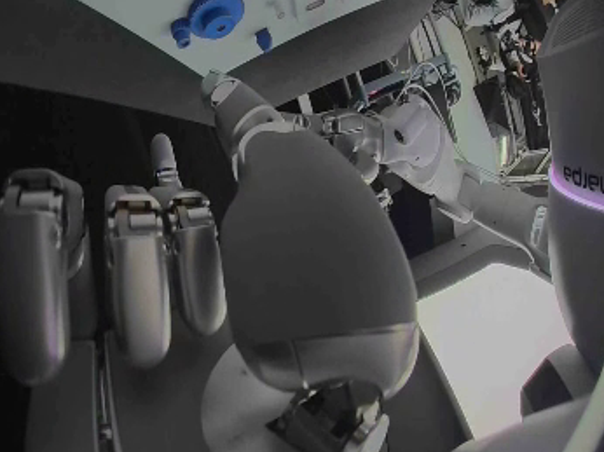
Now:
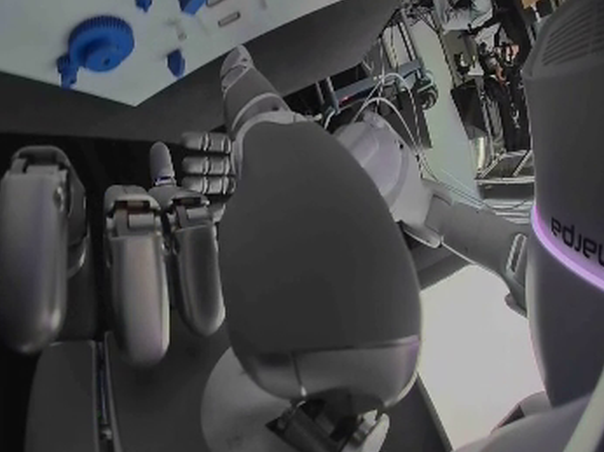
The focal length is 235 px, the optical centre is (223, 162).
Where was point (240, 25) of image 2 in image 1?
[321, 10]
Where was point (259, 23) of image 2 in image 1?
[334, 10]
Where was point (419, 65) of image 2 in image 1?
[445, 60]
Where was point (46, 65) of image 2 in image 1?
[160, 27]
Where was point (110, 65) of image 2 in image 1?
[223, 32]
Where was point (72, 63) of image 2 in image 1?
[191, 26]
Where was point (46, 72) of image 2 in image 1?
[158, 34]
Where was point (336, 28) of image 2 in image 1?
[385, 20]
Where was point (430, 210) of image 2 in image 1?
[461, 187]
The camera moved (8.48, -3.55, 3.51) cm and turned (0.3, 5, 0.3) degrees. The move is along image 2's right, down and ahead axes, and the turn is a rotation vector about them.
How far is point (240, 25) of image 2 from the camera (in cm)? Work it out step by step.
Match in image 1: (321, 10)
Lens distortion: too large to triangulate
Depth: about 25.3 cm
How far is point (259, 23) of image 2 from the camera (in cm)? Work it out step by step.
Match in image 1: (334, 10)
Lens distortion: too large to triangulate
Depth: about 26.3 cm
